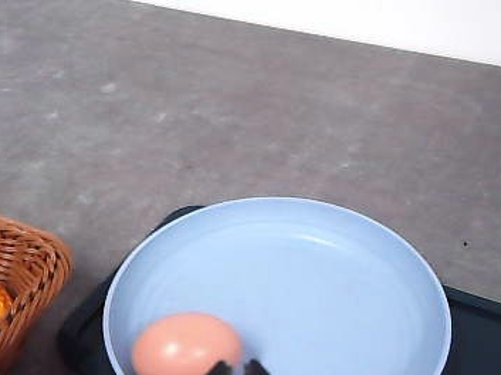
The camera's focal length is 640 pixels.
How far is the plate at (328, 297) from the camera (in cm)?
36.8
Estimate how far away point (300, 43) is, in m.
0.72
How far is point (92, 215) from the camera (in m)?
0.50
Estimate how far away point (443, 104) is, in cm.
61.0
